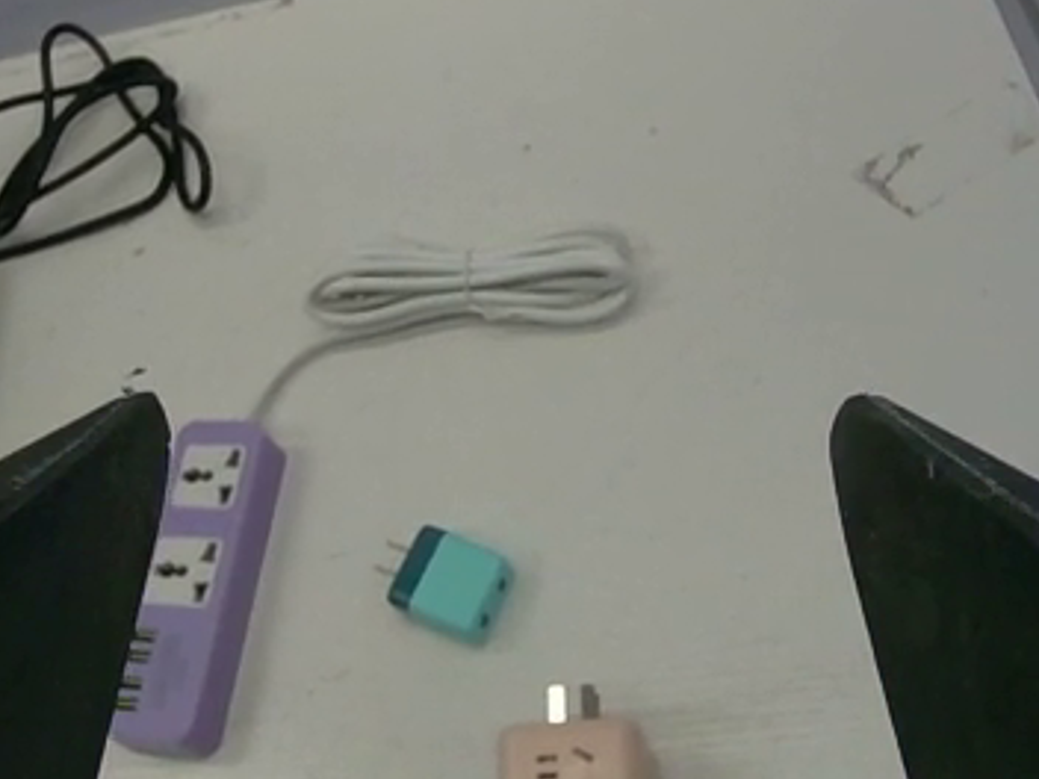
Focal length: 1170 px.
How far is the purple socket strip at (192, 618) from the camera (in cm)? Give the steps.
True size ≈ 15.8 cm
Edges: (163, 753), (235, 424)
Size in pixels = √((235 - 163)² + (753 - 424)²) = 337 px
Distance = focal length × true size / size in pixels = 1170 × 15.8 / 337 = 54.9 cm
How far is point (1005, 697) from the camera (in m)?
0.098
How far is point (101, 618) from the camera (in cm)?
12.7
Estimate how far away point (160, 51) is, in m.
0.815
